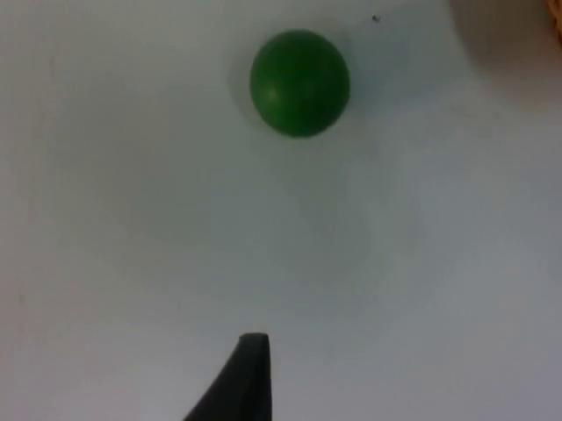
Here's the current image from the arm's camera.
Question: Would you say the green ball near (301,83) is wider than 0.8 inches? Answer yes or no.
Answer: yes

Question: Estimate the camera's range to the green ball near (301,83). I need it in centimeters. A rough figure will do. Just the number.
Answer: 21

